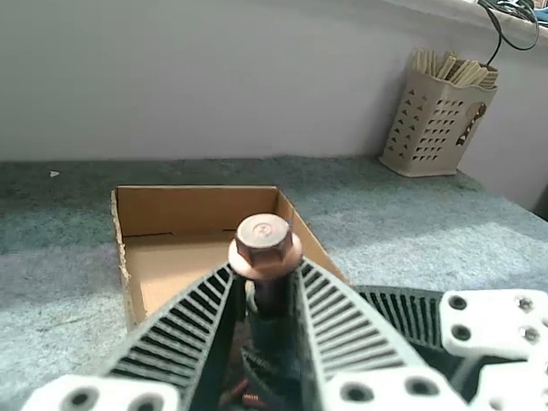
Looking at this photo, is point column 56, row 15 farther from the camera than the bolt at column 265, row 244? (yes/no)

Yes

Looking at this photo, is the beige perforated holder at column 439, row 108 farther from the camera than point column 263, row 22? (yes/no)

Yes

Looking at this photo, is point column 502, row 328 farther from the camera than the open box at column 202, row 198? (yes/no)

No

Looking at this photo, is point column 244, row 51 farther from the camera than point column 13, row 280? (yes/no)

Yes

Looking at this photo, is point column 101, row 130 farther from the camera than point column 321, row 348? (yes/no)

Yes

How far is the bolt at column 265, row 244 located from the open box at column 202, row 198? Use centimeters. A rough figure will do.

Approx. 27 cm

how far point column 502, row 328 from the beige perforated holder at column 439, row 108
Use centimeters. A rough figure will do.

Approx. 55 cm

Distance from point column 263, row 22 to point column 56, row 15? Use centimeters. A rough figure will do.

Approx. 22 cm

